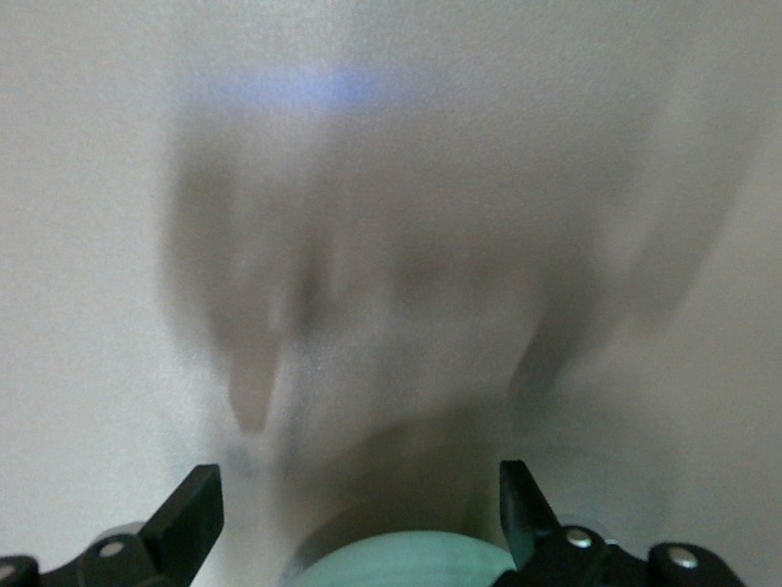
- Are the gripper fingertips closer than 0.079 m to the green bowl at pixel x=403, y=557? (yes/no)
= yes
